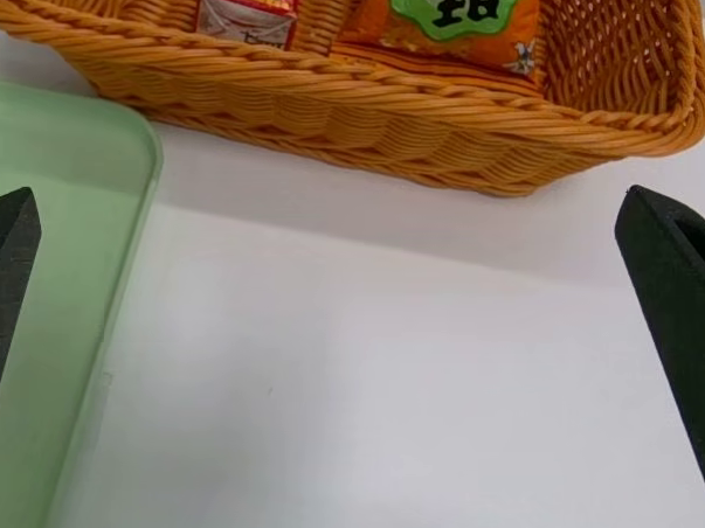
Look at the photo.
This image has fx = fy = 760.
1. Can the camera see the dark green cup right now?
Nope
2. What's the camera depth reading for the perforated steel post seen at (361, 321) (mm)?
Not visible
3. which one is more distant the orange basket seen at (325, 95) or point (443, 340)
point (443, 340)
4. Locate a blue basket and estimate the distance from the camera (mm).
No blue basket in view
